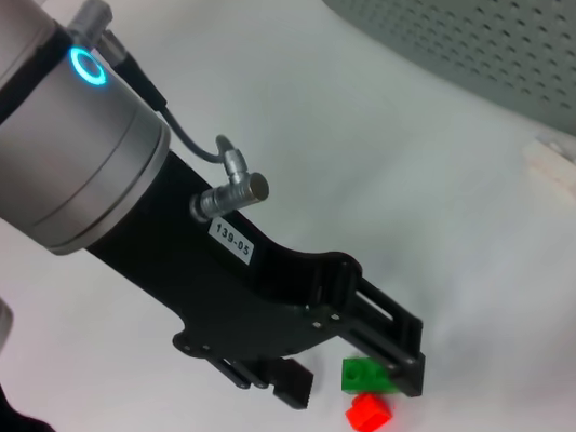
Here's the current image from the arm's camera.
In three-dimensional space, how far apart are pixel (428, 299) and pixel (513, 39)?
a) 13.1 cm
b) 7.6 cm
a)
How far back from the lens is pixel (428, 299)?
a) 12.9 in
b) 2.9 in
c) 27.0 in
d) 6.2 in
a)
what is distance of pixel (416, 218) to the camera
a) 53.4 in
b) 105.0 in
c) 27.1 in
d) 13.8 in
d)
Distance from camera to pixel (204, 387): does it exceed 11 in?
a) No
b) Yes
b)
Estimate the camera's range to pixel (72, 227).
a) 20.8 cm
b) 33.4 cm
a)
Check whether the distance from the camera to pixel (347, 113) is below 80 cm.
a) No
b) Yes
b)
